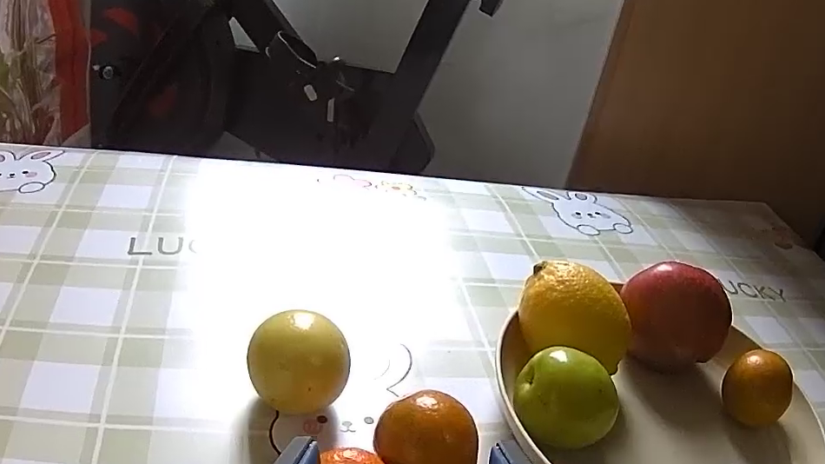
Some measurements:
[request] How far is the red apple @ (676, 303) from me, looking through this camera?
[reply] Roughly 33cm.
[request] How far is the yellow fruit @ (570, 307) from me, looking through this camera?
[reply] Roughly 31cm.
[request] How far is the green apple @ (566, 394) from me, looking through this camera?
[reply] Roughly 27cm.
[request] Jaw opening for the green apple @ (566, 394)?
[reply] Roughly 4cm.
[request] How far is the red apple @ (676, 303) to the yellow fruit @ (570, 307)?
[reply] Roughly 7cm.
